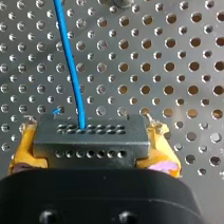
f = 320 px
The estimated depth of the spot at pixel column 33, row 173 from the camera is nine centimetres.
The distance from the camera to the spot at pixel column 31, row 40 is thirty-two centimetres.
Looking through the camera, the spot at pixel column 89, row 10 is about thirty-one centimetres away.
